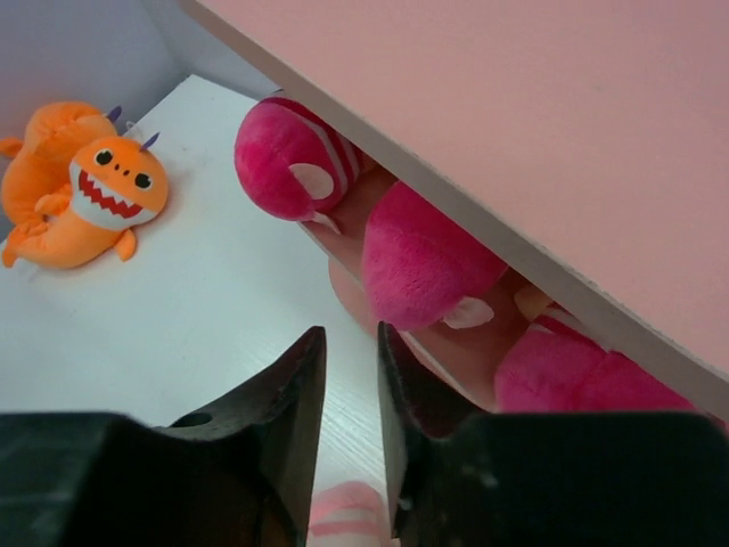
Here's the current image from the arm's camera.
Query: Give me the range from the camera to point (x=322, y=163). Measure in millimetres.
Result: approx. 256 mm
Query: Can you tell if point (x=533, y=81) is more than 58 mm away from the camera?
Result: yes
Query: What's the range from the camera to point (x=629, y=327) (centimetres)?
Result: approx. 9.0 cm
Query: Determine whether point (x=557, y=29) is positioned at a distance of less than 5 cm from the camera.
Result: no
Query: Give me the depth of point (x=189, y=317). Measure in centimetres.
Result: approx. 53.0 cm
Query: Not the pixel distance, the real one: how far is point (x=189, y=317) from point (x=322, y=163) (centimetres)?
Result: approx. 34.9 cm
